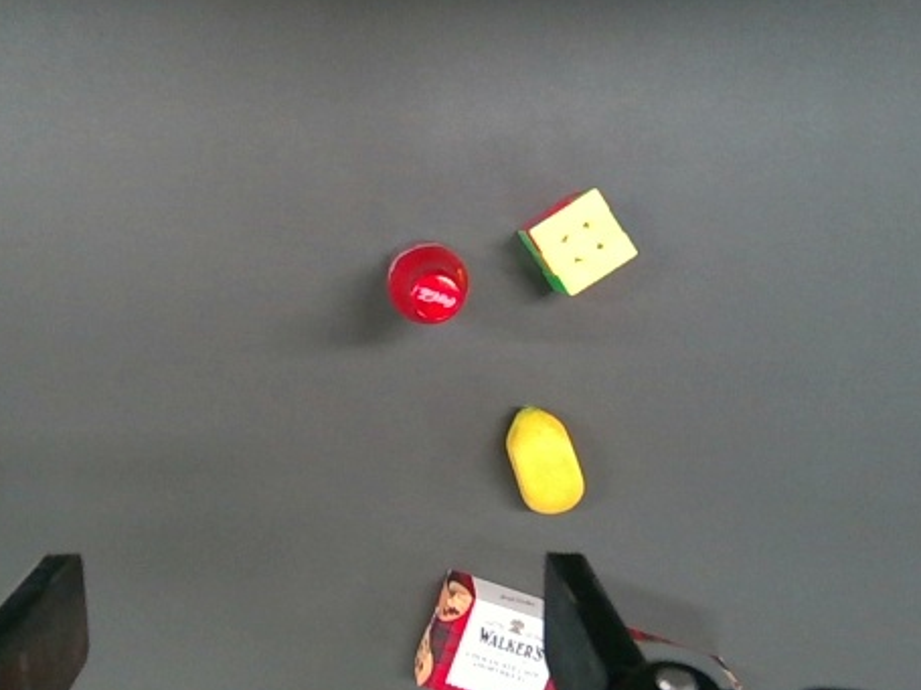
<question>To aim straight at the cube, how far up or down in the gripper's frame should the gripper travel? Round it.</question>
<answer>up by 2 inches</answer>
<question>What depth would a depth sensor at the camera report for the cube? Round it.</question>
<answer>~22 inches</answer>
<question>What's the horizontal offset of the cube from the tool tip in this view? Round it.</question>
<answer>right by 6 inches</answer>
